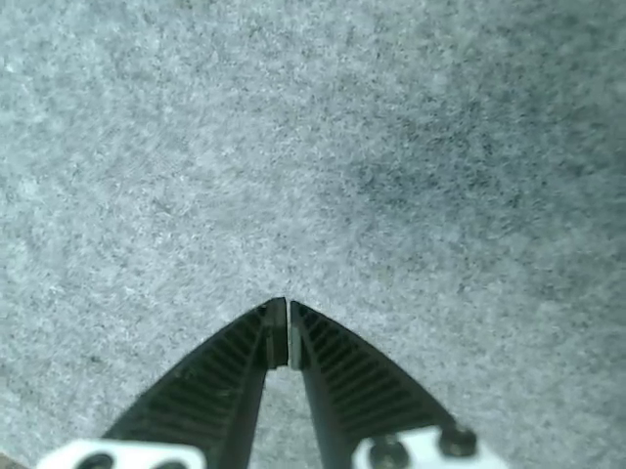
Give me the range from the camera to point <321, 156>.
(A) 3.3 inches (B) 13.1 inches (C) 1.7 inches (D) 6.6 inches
(D) 6.6 inches
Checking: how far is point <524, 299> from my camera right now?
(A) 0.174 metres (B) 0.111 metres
(A) 0.174 metres
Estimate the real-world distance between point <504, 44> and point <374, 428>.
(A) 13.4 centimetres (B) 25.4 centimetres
(A) 13.4 centimetres
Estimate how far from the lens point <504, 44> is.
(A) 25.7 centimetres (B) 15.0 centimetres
(B) 15.0 centimetres
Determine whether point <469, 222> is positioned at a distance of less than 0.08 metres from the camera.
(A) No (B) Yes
(A) No
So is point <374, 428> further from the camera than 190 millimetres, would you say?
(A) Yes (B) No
(B) No
